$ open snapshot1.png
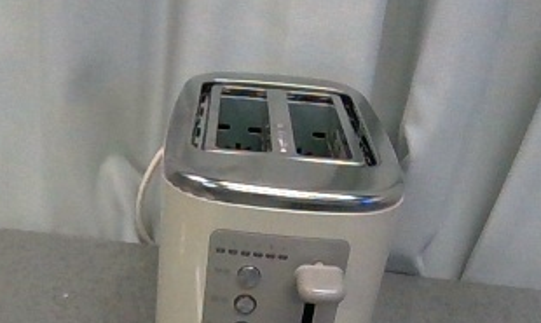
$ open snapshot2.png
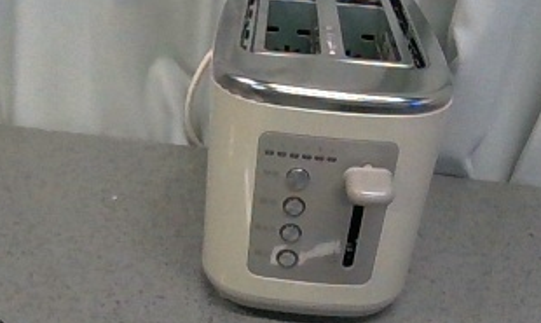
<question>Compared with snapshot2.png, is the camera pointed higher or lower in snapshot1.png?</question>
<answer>Higher.</answer>
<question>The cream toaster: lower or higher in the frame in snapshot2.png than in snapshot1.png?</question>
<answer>Higher.</answer>
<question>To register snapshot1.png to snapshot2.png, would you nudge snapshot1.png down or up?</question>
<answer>Up.</answer>
